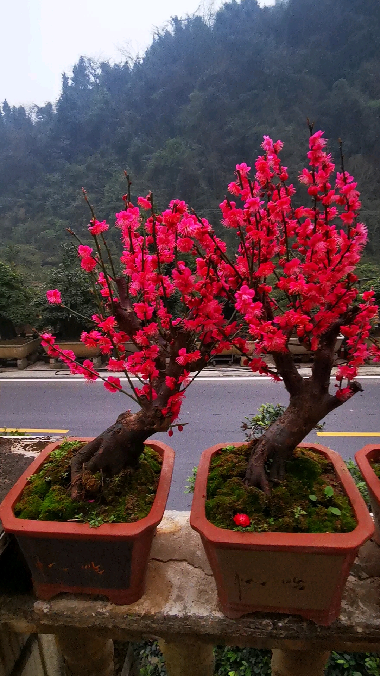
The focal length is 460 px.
Q1. What's the camera's distance to the pot base foot at column 303, row 613? Answer in a sentence.
A1. It's roughly 72.9 centimetres from the lens.

Q2. What is the depth value of the twisted tree trunk at column 295, row 413? Answer in a sentence.
A2. The twisted tree trunk at column 295, row 413 sits about 81.6 centimetres away.

Q3. Is it the case that the red clay pot rim at column 283, row 537 is closer to the camera than the bonsai tree at column 147, row 323? Return a boolean.
A3. true

Q4. Estimate depth: the surface at column 183, row 566. Tell me briefly.
A4. 85.3 centimetres from the camera.

